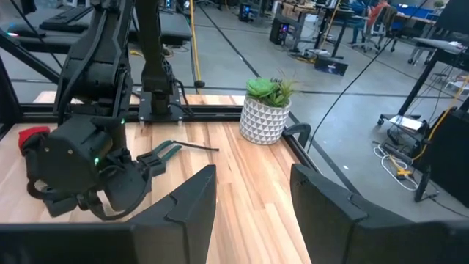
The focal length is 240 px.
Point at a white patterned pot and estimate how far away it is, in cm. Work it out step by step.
Location: (262, 121)
Edge pixels: (240, 119), (285, 123)
Apparent size = √((285 - 240)² + (123 - 119)²) = 45 px
True size ≈ 12.8 cm
Depth = focal length · true size / apparent size = 240 · 12.8 / 45 = 68.3 cm
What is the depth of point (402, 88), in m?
4.139
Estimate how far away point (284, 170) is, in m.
0.615
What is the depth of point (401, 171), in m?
2.077
